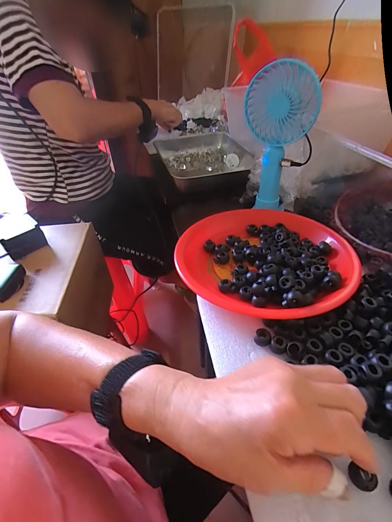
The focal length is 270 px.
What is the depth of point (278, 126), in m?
0.377
